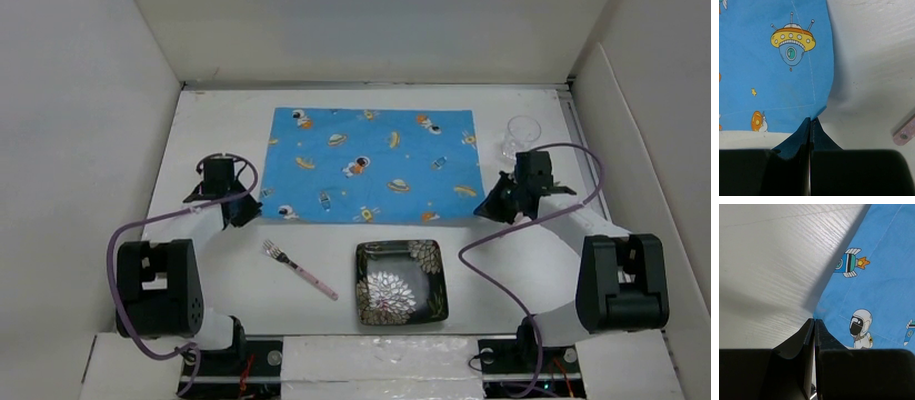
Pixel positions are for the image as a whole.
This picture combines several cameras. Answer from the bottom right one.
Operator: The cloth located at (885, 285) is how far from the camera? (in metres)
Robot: About 0.183m.
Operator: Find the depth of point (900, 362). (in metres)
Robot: About 0.032m.
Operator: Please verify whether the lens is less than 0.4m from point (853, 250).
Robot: Yes.
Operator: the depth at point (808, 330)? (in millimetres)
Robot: About 112mm.
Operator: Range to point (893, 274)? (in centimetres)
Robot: About 17.9cm.
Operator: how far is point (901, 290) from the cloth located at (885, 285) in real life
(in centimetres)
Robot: About 2.7cm.
